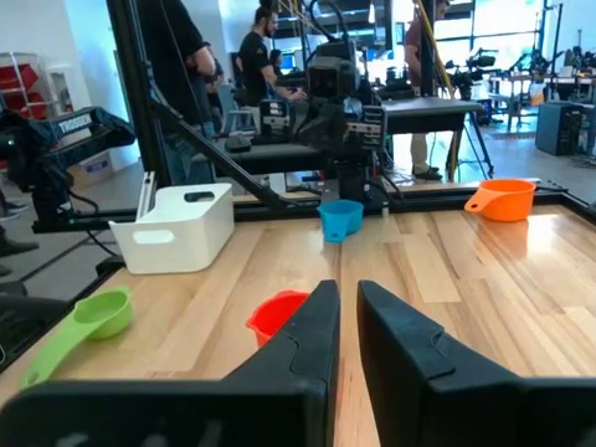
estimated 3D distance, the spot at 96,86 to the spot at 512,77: 4.28 metres.
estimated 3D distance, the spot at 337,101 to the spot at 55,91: 4.11 metres.
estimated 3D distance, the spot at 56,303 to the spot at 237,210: 0.34 metres.
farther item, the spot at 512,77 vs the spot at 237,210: The spot at 512,77.
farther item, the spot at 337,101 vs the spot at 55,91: The spot at 55,91.
